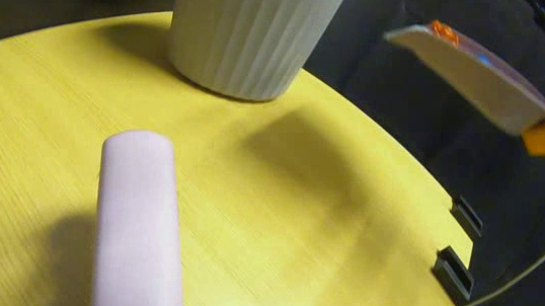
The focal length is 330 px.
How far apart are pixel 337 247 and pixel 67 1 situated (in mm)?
458

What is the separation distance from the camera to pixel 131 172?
126mm

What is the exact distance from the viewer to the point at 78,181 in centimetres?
20.6

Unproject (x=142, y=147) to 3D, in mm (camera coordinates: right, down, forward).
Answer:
(-58, -4, 138)

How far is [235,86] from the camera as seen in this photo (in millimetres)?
369

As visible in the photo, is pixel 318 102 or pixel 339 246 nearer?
pixel 339 246

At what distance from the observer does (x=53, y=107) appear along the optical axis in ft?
0.81

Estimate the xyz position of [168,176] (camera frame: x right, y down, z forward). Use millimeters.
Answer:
(-45, 11, 135)

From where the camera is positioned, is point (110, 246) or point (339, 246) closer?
point (110, 246)

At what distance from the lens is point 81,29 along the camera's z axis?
377 mm

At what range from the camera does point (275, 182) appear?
30.8 cm

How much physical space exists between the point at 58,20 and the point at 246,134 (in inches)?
12.43

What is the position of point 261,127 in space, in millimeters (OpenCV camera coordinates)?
(-11, -32, 364)

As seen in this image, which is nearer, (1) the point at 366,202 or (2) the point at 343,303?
(2) the point at 343,303

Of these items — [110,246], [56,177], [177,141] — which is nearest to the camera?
[110,246]

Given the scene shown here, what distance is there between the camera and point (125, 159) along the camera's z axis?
12.9 centimetres

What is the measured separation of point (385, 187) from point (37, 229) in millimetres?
390

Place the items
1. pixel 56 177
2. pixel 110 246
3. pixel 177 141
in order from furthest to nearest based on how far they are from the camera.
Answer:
1. pixel 177 141
2. pixel 56 177
3. pixel 110 246

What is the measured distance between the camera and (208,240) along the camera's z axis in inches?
8.98

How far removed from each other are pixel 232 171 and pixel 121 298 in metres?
0.21

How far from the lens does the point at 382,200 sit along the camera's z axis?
0.39 m

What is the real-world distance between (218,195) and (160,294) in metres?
0.17

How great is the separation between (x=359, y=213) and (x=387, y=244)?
0.05 meters
